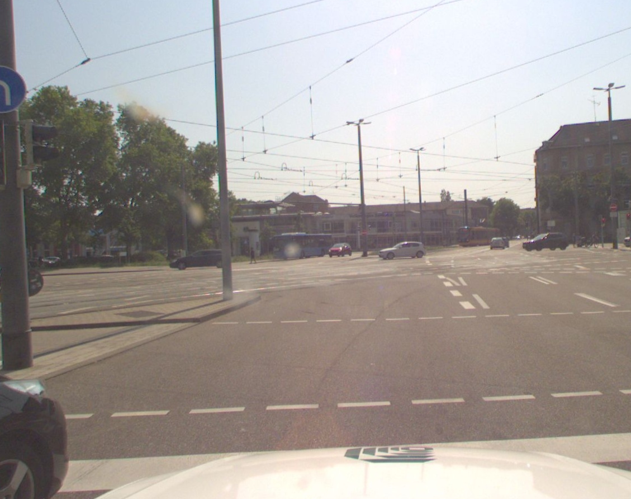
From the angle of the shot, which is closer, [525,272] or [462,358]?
[462,358]

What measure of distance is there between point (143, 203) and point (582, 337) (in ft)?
209

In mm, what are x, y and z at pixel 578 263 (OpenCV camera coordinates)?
(13600, 731, 26512)

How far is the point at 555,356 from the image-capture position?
680 centimetres

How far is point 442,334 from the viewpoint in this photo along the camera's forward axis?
8.77m

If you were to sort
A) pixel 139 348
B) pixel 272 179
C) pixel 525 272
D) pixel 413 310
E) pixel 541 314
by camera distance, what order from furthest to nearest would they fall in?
pixel 272 179 → pixel 525 272 → pixel 413 310 → pixel 541 314 → pixel 139 348

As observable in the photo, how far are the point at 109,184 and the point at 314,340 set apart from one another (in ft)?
200

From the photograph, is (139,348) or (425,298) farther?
(425,298)

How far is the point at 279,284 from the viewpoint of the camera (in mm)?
21367

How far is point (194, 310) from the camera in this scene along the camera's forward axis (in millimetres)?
12573

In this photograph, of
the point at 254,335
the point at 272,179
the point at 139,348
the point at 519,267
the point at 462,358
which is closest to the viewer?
the point at 462,358

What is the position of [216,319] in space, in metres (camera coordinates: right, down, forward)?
(-2.02, 1.45, 11.78)

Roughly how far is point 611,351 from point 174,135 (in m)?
81.3

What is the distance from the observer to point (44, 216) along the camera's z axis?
70524 millimetres

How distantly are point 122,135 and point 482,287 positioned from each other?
6615 cm

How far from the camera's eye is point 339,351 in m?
7.73

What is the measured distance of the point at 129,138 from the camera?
71.3m

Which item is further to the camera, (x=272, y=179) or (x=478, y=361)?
(x=272, y=179)

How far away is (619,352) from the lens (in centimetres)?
689

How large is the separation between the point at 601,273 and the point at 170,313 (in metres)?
16.9

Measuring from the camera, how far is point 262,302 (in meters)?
14.9

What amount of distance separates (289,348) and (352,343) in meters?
0.97

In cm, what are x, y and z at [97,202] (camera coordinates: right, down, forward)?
(-2538, -560, 6799)
